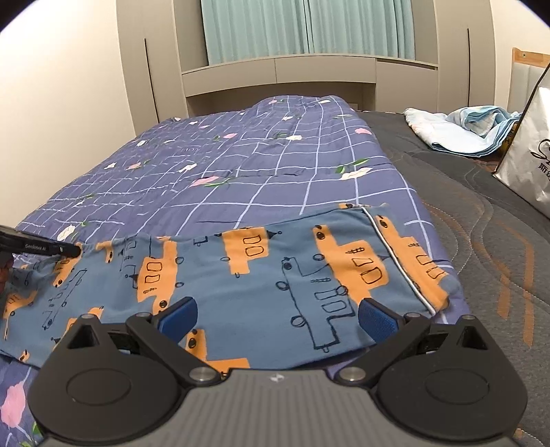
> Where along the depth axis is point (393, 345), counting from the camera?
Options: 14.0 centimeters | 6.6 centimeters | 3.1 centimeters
6.6 centimeters
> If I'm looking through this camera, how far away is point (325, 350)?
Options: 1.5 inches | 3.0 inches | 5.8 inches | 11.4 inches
5.8 inches
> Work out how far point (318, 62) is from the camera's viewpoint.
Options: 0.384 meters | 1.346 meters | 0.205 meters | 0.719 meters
1.346 meters
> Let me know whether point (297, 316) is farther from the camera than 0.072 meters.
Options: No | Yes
Yes
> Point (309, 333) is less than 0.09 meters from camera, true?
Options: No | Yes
No
